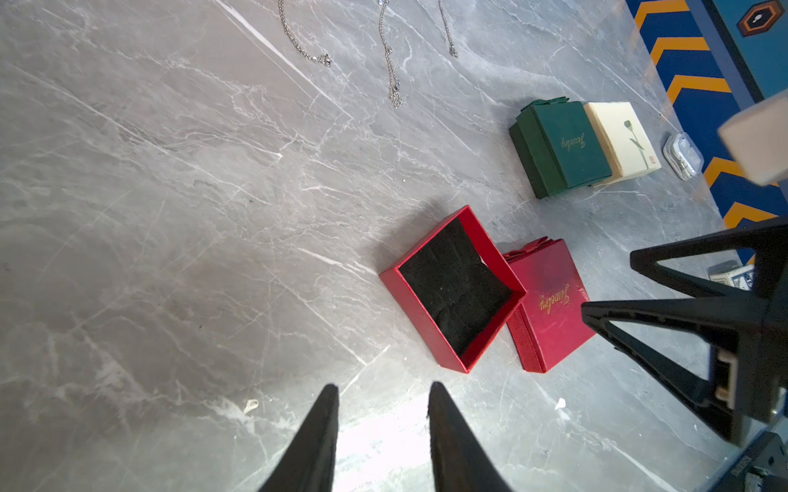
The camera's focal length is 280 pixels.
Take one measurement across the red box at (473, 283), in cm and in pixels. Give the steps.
Actual size ~ 8.6 cm
Opposite edges: (413, 325), (506, 261)
Size in pixels = sqrt((506 - 413)**2 + (325 - 261)**2) = 113 px
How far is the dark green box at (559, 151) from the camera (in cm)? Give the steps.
Actual size ~ 9.3 cm
Opposite edges: (538, 99), (575, 187)
Size in pixels = sqrt((575 - 538)**2 + (187 - 99)**2) = 95 px
Depth = focal length * actual size / size in pixels = 280 * 9.3 / 95 = 27.4 cm
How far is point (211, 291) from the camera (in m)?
0.166
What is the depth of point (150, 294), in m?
0.154
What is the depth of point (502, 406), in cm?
21.9
